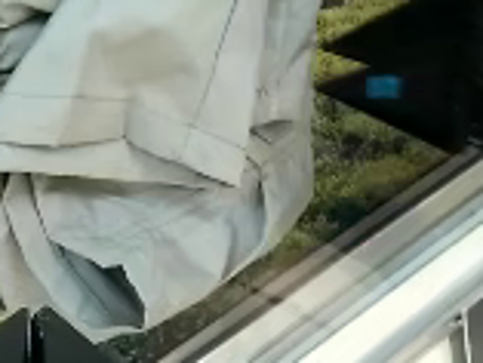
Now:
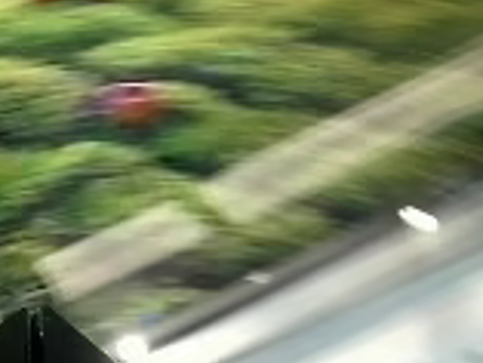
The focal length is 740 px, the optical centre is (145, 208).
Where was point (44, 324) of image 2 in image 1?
on the gripper
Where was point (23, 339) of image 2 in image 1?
on the gripper
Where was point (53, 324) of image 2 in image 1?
on the gripper
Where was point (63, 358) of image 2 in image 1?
on the gripper
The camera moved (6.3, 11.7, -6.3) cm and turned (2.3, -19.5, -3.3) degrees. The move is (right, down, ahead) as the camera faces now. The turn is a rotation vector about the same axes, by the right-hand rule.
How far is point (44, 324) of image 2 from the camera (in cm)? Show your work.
Match in image 1: it moves with the camera, so can't triangulate
Estimated depth ≈ 15.2 cm
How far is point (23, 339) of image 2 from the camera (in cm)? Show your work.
Match in image 1: it moves with the camera, so can't triangulate
Estimated depth ≈ 14.4 cm
